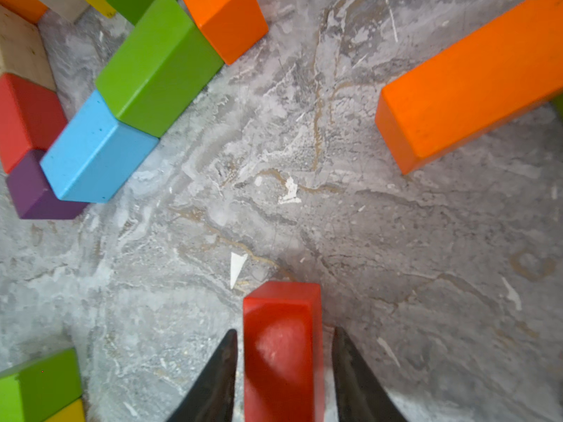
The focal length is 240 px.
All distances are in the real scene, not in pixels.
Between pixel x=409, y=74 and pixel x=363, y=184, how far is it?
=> 46 mm.
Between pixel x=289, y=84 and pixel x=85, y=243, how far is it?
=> 169 mm.
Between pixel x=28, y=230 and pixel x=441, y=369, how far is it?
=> 283 mm.
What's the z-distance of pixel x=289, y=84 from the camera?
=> 128 mm.
